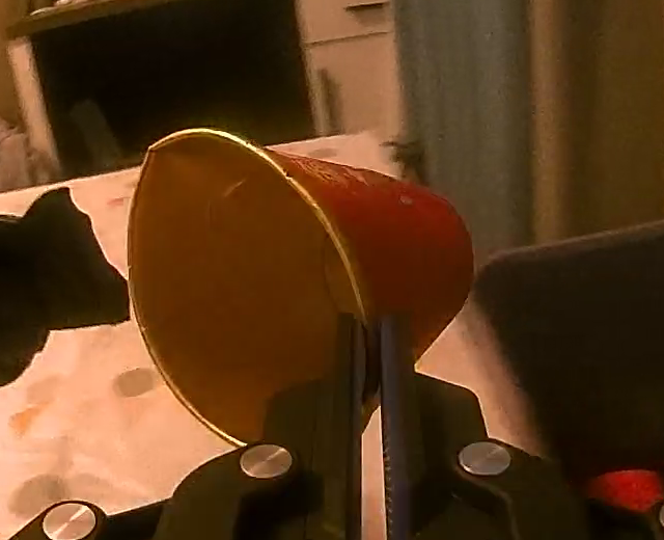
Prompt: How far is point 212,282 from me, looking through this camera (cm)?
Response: Somewhere near 16.5 centimeters.

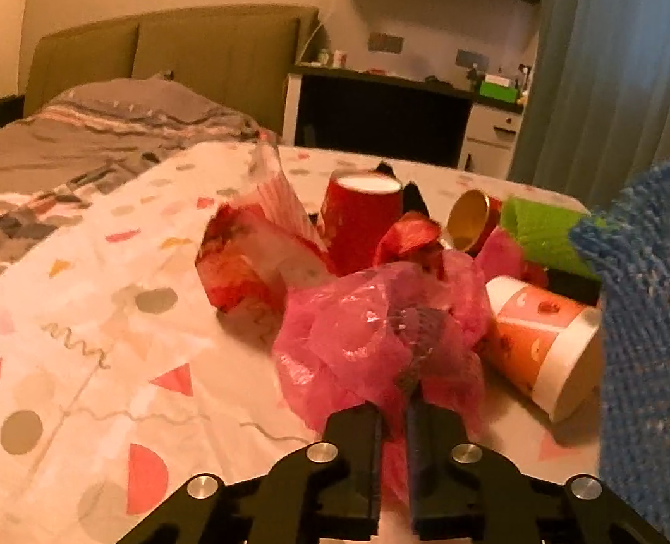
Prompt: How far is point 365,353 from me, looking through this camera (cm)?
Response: Somewhere near 11.0 centimeters.

